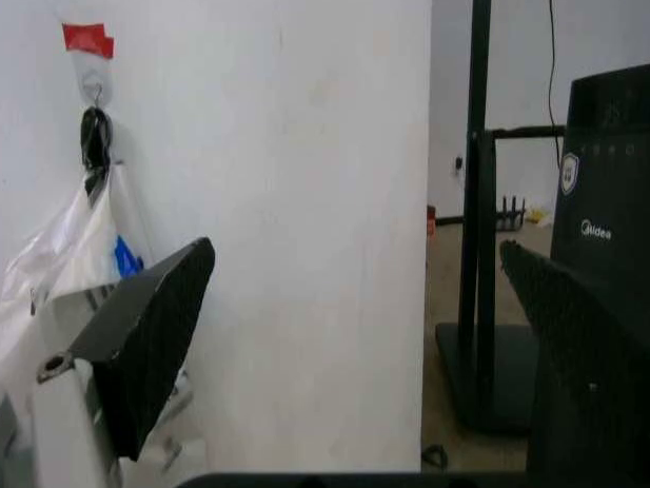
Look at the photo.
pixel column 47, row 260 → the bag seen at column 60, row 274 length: 2.9 cm.
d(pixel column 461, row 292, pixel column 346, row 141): 74.2 cm.
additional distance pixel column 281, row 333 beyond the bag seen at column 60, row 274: 14.6 cm.
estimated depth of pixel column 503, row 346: 111.4 cm.
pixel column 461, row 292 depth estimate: 111.9 cm.
